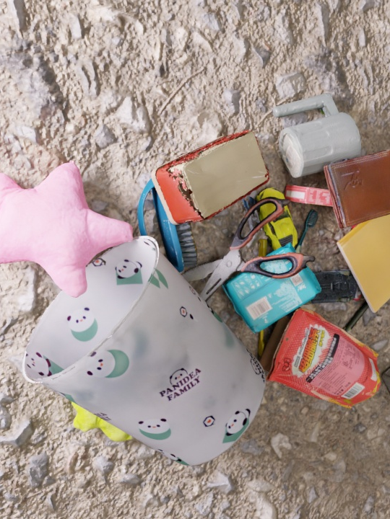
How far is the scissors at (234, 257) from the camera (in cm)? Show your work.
Edge pixels: (203, 301), (307, 255)
Real span across the view ≈ 16.8 cm
Span in the image = √((307 − 203)² + (301 − 255)²) = 114 px
Focal length ≈ 660 px
Depth = focal length × real span / span in the image = 660 × 16.8 / 114 = 97.3 cm
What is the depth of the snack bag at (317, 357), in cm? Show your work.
Edge pixels: (278, 344), (381, 382)
Real span across the view ≈ 17.7 cm
Span in the image = √((381 − 278)² + (382 − 344)²) = 110 px
Depth = focal length × real span / span in the image = 660 × 17.7 / 110 = 106.2 cm
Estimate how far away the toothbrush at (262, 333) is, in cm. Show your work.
Edge pixels: (263, 238), (262, 354)
Real span across the view ≈ 18.6 cm
Span in the image = √((263 − 262)² + (354 − 238)²) = 116 px
Depth = focal length × real span / span in the image = 660 × 18.6 / 116 = 105.8 cm
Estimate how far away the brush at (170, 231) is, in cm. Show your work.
Edge pixels: (139, 198), (196, 265)
Real span across the view ≈ 12.5 cm
Span in the image = √((196 − 139)² + (265 − 198)²) = 88 px
Depth = focal length × real span / span in the image = 660 × 12.5 / 88 = 93.8 cm
